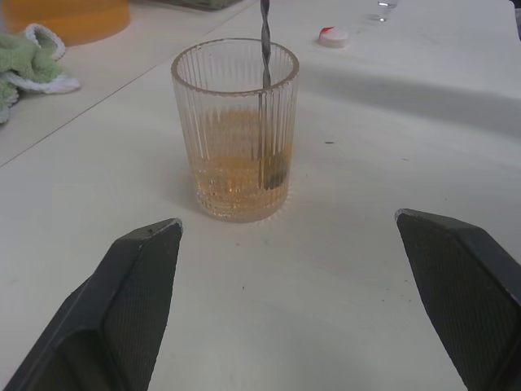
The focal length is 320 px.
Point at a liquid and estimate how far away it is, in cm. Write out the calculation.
Pixel: (241, 178)
Edge pixels: (190, 165), (288, 165)
Size in pixels = 288 - 190 = 98 px
True size ≈ 6.2 cm
Depth = focal length * true size / size in pixels = 320 * 6.2 / 98 = 20.2 cm
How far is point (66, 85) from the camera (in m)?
0.324
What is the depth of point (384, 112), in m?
0.295
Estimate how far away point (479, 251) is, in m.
0.067
